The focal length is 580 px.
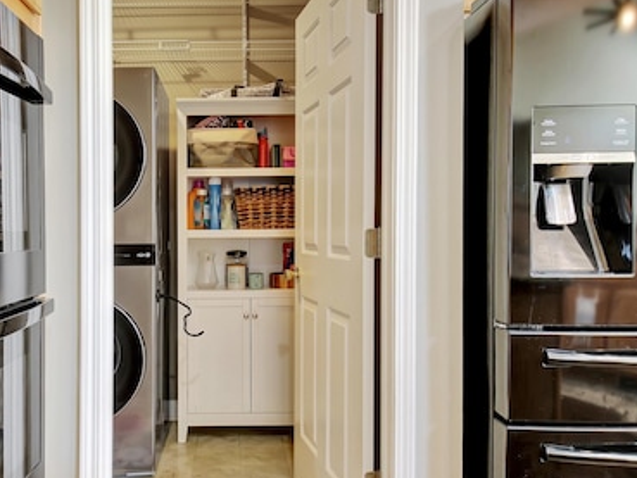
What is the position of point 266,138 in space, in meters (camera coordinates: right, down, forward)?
(-0.31, -0.58, 3.36)

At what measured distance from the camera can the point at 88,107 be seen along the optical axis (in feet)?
5.20

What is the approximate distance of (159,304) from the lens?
280 centimetres

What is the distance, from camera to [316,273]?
2308 millimetres

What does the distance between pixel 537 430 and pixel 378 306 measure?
1.83ft

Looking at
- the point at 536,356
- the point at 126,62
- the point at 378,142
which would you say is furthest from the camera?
the point at 126,62

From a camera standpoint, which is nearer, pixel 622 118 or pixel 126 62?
pixel 622 118

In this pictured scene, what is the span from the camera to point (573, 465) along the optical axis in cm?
152

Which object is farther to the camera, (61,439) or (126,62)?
(126,62)

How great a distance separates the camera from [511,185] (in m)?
1.52

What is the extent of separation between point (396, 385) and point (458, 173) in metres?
0.64

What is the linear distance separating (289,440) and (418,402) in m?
1.67

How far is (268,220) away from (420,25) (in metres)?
1.70

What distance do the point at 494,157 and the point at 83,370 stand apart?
1262 mm

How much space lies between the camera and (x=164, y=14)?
11.6 ft

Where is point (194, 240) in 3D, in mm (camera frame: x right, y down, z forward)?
(-754, 11, 3413)

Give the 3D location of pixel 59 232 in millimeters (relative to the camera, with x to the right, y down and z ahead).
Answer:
(-750, -20, 1589)

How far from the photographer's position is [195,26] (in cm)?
361

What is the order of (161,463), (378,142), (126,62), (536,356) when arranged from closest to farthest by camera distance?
(536,356) < (378,142) < (161,463) < (126,62)

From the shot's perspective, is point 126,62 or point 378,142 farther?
point 126,62

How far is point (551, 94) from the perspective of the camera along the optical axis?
5.01 ft

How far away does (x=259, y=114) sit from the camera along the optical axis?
328 centimetres

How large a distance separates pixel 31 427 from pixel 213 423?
1774mm
